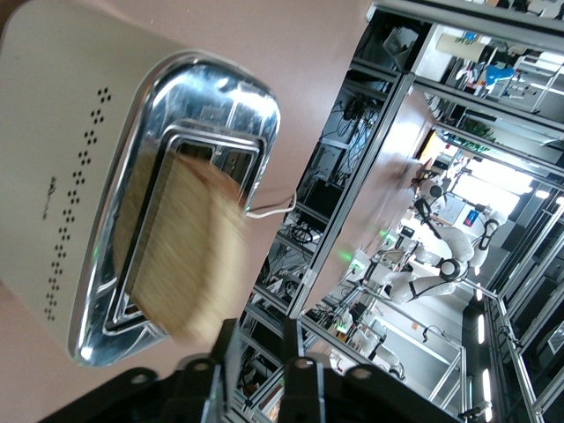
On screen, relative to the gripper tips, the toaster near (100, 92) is higher.
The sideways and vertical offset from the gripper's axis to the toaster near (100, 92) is 9.4 cm left and 12.4 cm up.
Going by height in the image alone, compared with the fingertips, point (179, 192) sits higher.
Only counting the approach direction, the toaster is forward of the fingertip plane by 4.7 cm.
